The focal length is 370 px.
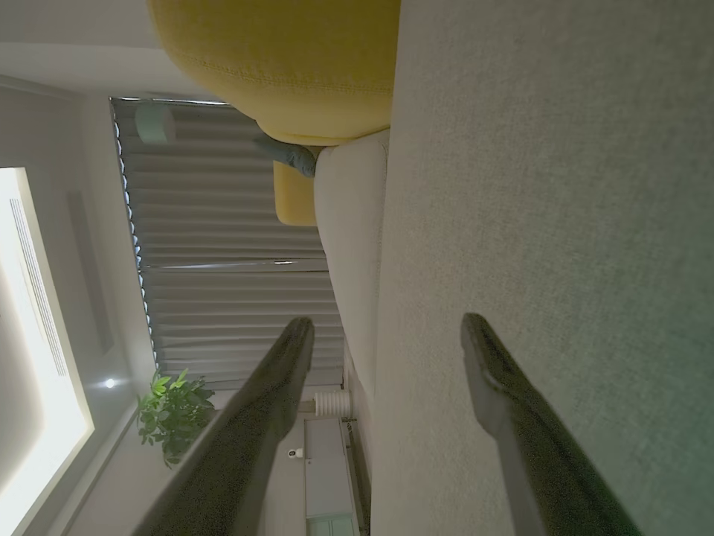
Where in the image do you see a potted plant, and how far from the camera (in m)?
(172, 409), 3.384 m

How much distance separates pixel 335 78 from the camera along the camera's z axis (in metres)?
0.522

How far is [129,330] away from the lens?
3.910m

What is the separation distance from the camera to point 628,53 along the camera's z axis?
10.3 cm

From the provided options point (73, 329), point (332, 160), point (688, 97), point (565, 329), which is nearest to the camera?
point (688, 97)

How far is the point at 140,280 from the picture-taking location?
12.442 ft

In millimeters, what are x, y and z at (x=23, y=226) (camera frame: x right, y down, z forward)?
(-2412, -297, 2765)

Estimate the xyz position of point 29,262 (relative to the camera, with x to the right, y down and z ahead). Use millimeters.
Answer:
(-2433, -40, 2824)

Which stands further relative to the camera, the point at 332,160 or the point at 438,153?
the point at 332,160

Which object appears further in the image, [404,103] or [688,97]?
[404,103]

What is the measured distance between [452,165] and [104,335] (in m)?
4.385

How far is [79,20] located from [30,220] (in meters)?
1.862

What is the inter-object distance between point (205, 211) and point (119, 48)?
84.45 inches

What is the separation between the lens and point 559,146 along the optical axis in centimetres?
13.0

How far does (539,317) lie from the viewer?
0.139 meters

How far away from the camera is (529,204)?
0.475ft

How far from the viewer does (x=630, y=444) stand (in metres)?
0.100

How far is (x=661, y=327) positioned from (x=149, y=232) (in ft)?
13.788
